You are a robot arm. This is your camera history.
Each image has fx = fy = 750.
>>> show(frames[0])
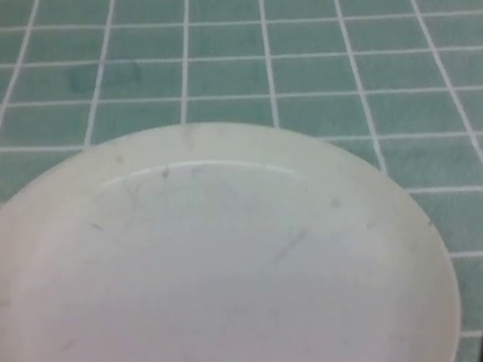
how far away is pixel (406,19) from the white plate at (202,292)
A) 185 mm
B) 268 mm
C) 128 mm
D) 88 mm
B
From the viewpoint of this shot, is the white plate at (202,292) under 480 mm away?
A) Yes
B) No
A
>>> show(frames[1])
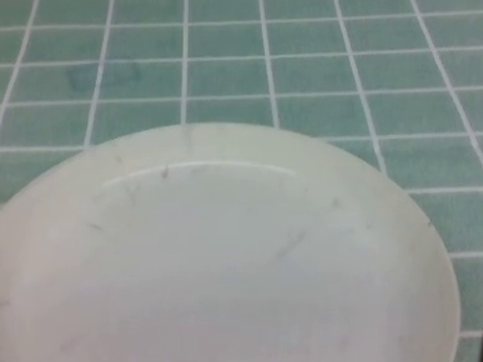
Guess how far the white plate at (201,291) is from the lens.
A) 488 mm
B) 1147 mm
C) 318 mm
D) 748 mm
C
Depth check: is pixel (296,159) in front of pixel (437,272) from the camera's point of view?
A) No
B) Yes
A
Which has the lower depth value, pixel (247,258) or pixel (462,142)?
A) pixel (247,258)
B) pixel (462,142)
A
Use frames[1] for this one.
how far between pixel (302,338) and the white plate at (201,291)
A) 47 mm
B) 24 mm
A
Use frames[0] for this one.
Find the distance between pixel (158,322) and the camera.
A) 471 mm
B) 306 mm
B
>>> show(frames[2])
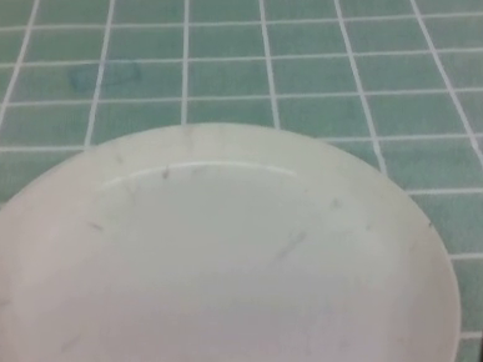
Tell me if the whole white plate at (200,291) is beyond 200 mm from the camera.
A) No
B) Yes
B
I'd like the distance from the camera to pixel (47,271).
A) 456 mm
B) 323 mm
B
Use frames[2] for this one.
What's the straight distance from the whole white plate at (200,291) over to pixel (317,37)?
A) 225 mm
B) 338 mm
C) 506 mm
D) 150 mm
A
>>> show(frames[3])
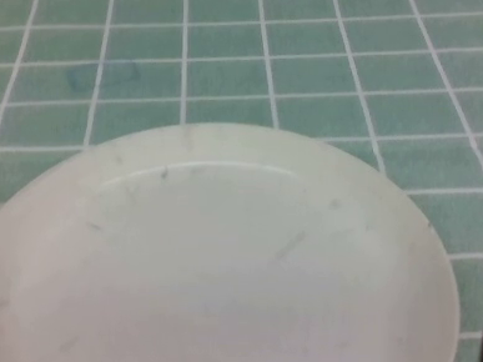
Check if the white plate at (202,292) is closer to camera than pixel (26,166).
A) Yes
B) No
A
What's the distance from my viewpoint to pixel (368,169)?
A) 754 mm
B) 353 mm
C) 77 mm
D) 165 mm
B
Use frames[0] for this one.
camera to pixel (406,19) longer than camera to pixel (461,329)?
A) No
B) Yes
B
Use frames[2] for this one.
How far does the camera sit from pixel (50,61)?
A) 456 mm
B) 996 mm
A
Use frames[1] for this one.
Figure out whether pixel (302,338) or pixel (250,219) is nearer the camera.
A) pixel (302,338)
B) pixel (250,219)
A
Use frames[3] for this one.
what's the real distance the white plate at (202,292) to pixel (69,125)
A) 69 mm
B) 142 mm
B
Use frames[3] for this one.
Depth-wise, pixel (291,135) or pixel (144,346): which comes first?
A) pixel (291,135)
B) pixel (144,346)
B
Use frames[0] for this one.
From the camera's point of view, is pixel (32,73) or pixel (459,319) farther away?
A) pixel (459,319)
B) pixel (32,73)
B
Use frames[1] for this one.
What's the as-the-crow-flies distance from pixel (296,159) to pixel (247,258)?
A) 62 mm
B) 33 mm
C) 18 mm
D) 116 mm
A
